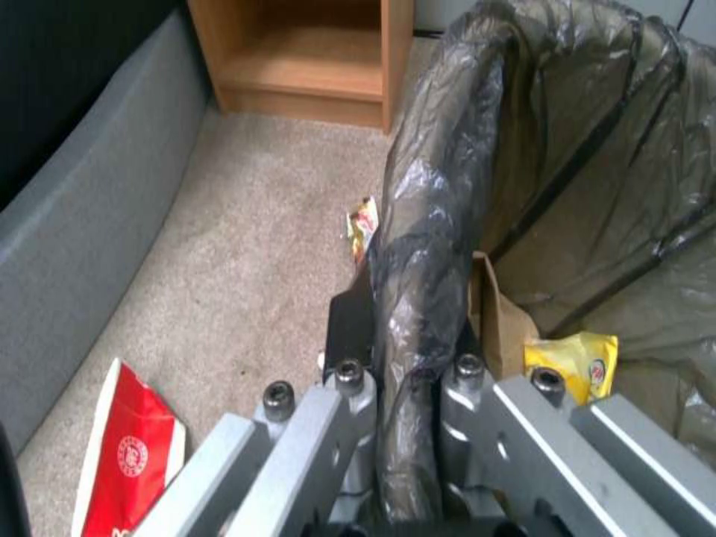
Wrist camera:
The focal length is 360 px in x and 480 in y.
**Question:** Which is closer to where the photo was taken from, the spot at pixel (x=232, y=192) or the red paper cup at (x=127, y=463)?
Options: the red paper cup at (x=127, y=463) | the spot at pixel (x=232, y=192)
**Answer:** the red paper cup at (x=127, y=463)

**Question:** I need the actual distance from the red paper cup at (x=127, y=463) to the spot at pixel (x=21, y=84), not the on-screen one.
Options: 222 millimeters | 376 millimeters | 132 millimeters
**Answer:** 376 millimeters

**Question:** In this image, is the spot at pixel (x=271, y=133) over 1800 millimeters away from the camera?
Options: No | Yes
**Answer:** No

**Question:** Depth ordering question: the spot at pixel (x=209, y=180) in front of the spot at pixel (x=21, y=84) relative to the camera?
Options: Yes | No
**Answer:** No

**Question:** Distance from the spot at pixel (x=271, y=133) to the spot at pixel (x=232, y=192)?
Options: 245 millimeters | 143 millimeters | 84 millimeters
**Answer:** 143 millimeters

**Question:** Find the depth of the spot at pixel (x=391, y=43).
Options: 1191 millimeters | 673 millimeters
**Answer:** 673 millimeters

